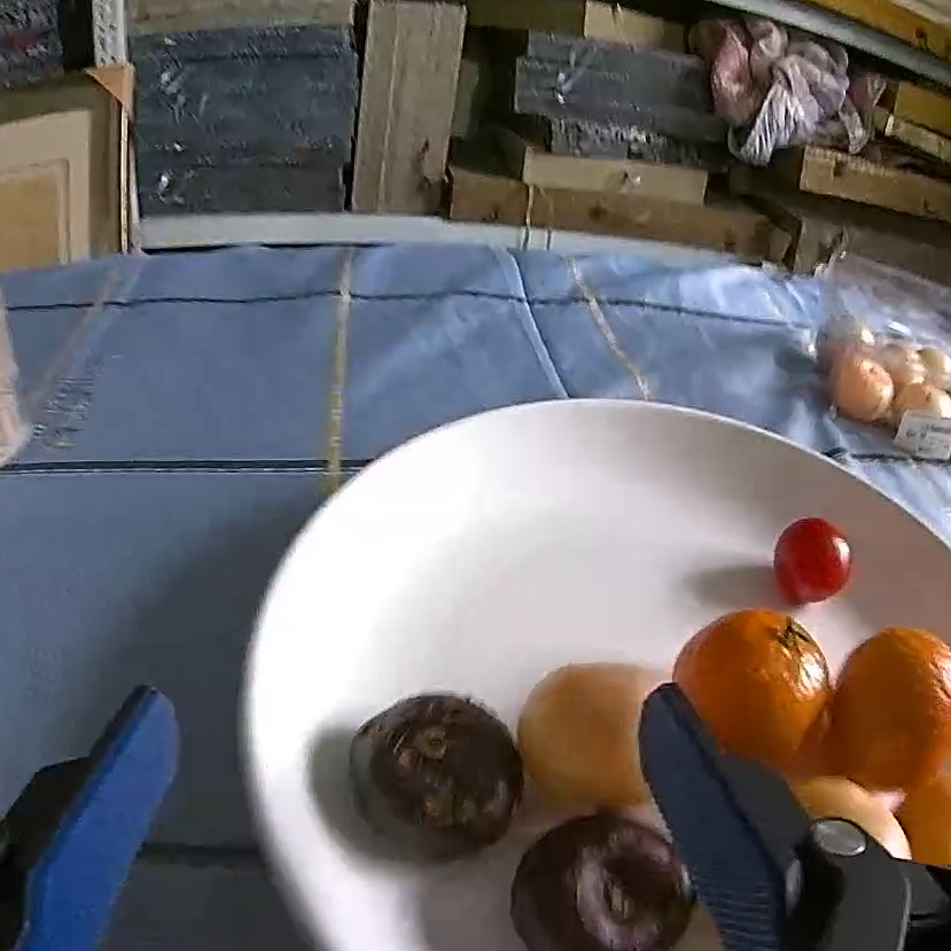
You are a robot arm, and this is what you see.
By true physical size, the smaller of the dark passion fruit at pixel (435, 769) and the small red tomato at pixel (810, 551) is the small red tomato.
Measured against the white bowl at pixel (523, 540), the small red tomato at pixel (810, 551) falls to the right in the image.
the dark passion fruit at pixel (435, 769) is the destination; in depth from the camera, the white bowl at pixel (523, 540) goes closer
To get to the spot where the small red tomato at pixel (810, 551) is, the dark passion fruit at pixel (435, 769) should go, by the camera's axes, 0.134 meters to the right, 0.044 meters up and 0.066 meters forward.
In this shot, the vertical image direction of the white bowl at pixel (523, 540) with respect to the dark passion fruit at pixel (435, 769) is up.
